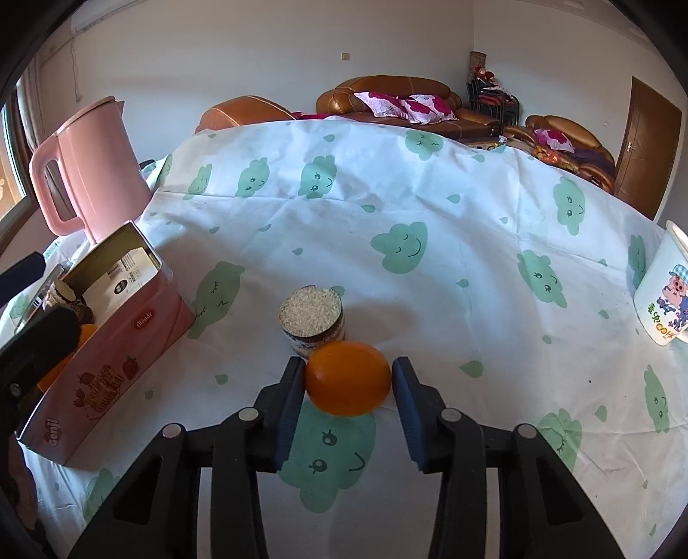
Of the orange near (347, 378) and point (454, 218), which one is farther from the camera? Point (454, 218).
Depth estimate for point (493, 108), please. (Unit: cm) Approximately 250.4 centimetres.
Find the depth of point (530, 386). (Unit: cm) Approximately 11.7 centimetres.
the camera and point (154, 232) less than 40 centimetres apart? Yes.
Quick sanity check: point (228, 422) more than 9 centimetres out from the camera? No.
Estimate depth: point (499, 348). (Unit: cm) Approximately 13.7 centimetres.
